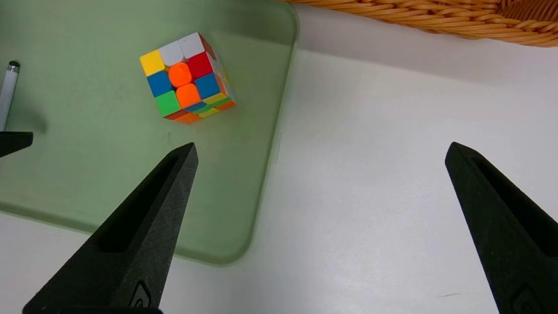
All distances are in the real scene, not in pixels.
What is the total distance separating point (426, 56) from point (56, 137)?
1.258 ft

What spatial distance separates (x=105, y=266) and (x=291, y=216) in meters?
0.260

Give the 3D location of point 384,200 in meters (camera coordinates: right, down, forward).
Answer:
(0.104, 0.042, 0.314)

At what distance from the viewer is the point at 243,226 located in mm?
326

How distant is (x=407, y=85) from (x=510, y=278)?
266 millimetres

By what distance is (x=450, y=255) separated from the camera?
0.306 m

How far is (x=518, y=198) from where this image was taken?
0.281 ft

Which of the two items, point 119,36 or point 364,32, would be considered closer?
point 364,32

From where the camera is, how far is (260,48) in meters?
0.327

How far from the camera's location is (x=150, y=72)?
0.278 m

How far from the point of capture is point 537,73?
303 millimetres

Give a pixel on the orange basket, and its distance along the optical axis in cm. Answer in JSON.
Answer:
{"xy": [420, 9], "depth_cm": 22.8}

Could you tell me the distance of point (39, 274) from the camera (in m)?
0.348

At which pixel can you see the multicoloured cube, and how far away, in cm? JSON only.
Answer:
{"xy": [185, 78], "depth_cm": 27.5}

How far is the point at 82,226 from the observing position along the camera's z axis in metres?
0.342

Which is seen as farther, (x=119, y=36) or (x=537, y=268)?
(x=119, y=36)

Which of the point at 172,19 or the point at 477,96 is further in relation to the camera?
the point at 172,19

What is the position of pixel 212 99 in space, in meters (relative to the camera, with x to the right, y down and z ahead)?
(-0.056, -0.049, 0.281)

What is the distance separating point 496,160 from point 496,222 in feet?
0.882
